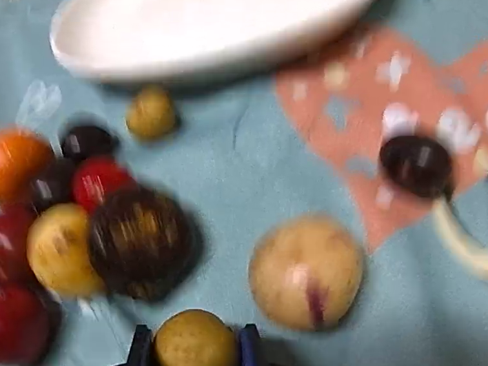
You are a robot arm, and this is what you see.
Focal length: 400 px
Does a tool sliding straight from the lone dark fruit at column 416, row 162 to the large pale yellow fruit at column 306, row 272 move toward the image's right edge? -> no
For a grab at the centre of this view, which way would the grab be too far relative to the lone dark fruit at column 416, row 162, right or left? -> left
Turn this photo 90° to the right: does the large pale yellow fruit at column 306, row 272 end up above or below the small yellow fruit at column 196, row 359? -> below
